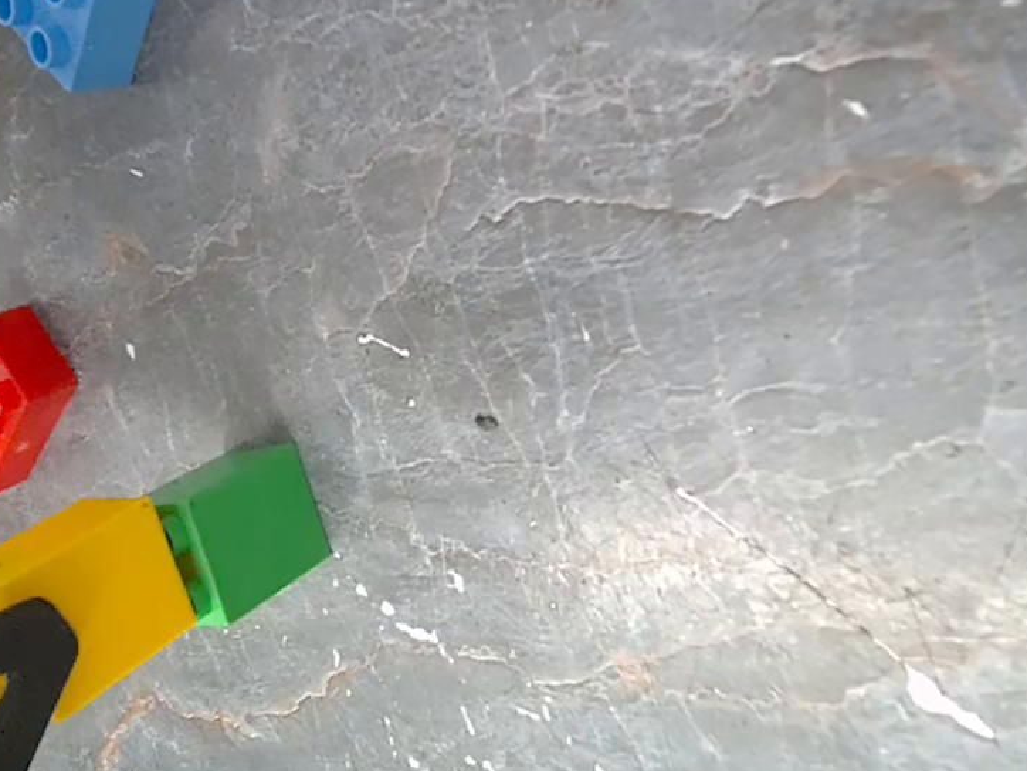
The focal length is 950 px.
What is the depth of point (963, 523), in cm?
16.4
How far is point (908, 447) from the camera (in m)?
0.17
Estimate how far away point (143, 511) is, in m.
0.22
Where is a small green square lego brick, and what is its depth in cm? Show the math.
Location: (240, 513)
Edge pixels: (218, 458), (270, 596)
Apparent size = sqrt((270 - 218)^2 + (596 - 458)^2) = 147 px
True size: about 3.5 cm
Depth = focal length * true size / apparent size = 950 * 3.5 / 147 = 22.6 cm
